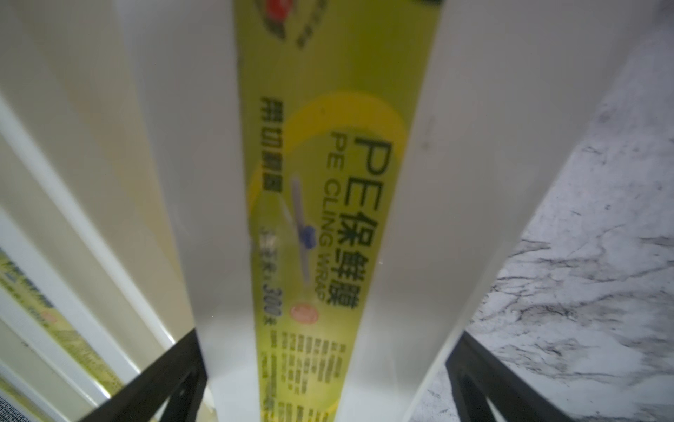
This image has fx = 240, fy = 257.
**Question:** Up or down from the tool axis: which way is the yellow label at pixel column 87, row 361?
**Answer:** down

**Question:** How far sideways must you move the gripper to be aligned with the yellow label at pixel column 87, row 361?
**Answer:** 14.3 cm left

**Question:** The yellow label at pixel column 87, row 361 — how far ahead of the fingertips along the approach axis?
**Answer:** 2.3 cm

